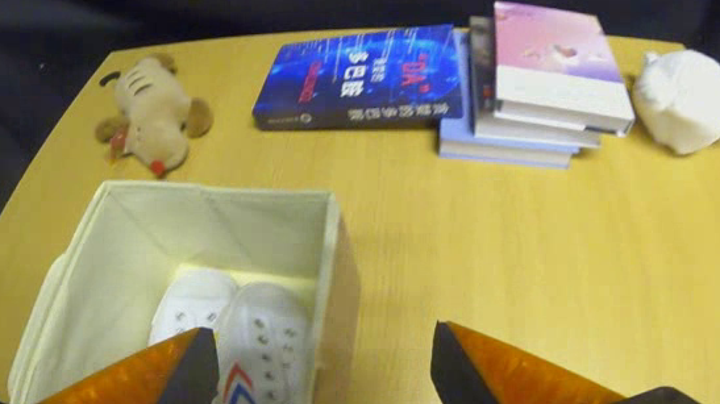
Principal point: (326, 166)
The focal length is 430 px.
**What would the coordinates of the blue book be in the camera's reference frame (x right, y down, z forward), in inches?**
(1.5, -5.1, 21.1)

